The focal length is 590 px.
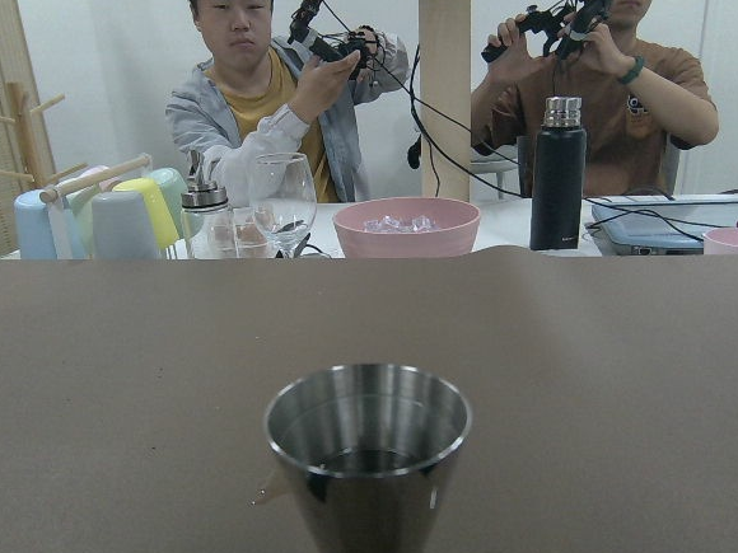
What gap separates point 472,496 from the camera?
0.896ft

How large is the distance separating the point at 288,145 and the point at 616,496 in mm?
960

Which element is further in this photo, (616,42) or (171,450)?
(616,42)

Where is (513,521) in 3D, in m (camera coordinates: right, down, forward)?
(0.062, 0.106, 0.257)

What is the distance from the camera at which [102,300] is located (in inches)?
20.67

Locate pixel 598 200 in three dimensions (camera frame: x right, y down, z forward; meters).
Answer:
(0.444, -0.148, 1.153)

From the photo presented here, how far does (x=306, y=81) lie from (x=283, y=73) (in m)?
0.21

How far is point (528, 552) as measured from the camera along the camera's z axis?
24.1cm

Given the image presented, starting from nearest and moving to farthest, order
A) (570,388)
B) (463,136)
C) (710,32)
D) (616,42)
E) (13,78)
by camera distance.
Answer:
1. (570,388)
2. (463,136)
3. (616,42)
4. (13,78)
5. (710,32)

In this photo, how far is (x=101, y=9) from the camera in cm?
232.8

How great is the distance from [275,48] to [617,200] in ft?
2.58

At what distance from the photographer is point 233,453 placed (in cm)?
31.0

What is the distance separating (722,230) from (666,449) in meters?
0.51

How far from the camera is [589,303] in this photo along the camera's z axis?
469 mm

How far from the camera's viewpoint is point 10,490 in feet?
0.95

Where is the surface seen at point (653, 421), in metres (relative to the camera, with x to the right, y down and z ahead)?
(0.153, 0.078, 0.321)

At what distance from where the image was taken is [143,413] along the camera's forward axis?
349 millimetres

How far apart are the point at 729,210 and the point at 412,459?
994 millimetres

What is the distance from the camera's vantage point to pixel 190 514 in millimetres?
269

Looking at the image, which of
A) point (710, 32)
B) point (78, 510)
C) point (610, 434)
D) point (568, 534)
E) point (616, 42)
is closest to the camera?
point (568, 534)

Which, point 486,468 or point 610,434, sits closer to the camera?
point 486,468

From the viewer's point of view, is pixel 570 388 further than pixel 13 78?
No

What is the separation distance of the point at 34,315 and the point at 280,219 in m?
0.27
